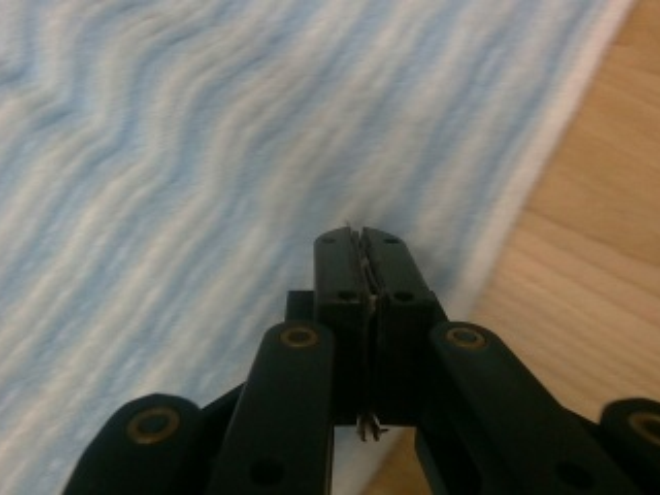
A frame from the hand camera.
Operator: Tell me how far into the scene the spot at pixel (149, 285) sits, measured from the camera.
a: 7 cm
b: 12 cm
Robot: b
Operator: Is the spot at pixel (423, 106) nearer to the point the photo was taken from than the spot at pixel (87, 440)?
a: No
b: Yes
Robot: a
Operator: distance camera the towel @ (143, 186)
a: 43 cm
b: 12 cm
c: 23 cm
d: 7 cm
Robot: b
